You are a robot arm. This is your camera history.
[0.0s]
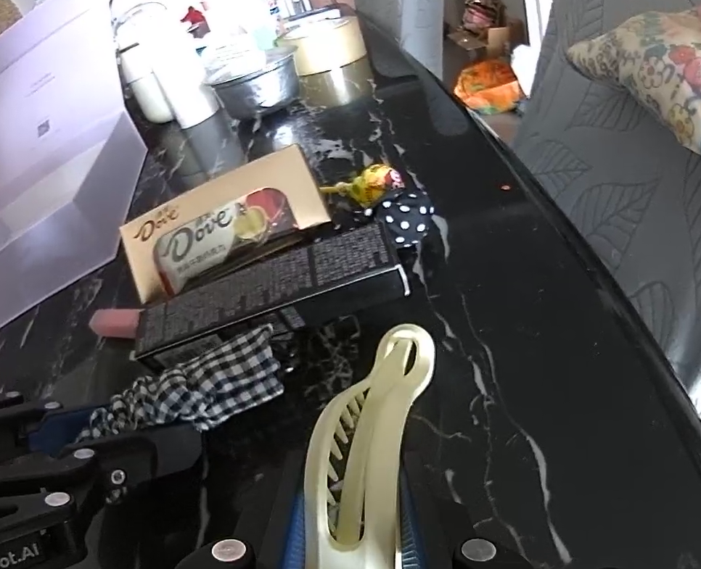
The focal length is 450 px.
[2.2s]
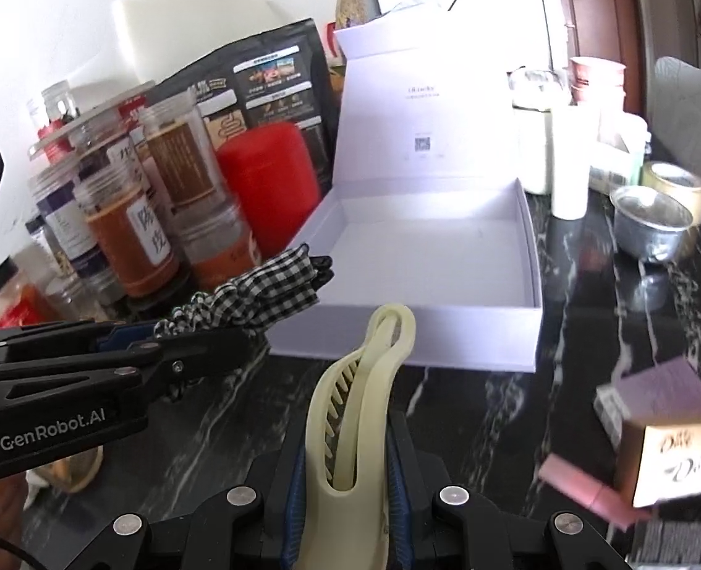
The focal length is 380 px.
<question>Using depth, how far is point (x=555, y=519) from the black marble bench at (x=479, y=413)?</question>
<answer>18.5 cm</answer>
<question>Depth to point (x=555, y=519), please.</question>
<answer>6.0 cm</answer>
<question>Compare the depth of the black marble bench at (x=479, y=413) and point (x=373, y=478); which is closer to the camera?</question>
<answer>Point (x=373, y=478)</answer>
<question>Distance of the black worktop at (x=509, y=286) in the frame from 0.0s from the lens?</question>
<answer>18.4 cm</answer>
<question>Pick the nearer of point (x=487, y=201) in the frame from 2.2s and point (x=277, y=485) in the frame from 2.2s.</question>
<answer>Point (x=277, y=485) in the frame from 2.2s</answer>
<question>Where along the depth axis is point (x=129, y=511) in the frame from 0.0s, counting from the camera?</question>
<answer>15.0 cm</answer>
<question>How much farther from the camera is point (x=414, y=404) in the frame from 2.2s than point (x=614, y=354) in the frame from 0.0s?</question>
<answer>10.7 cm</answer>
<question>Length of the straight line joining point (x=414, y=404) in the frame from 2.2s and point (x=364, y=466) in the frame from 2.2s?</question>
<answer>17.1 cm</answer>
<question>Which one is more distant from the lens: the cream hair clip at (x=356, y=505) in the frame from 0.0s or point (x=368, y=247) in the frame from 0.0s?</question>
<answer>Point (x=368, y=247) in the frame from 0.0s</answer>
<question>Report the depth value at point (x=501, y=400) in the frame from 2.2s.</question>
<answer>23.9 cm</answer>
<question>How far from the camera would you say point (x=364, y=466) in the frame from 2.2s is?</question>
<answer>9.3 cm</answer>
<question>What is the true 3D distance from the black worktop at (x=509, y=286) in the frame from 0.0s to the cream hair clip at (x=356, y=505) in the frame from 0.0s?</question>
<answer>12.3 cm</answer>
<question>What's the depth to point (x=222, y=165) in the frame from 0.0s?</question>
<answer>35.7 cm</answer>
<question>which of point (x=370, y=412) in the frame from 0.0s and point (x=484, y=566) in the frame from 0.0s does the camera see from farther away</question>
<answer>Point (x=370, y=412) in the frame from 0.0s</answer>
